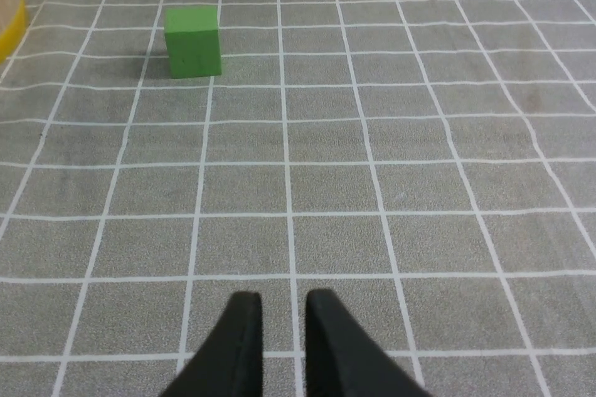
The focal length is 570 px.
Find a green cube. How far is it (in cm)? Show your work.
Position in the image: (193, 40)
Opposite edges: (190, 6), (194, 77)
Apparent size = sqrt((194 - 190)**2 + (77 - 6)**2) = 71 px
Physical size ~ 4.8 cm
Depth = focal length * physical size / apparent size = 570 * 4.8 / 71 = 38.5 cm
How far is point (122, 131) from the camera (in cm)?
35.4
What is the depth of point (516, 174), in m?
0.321
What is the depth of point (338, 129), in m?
0.353
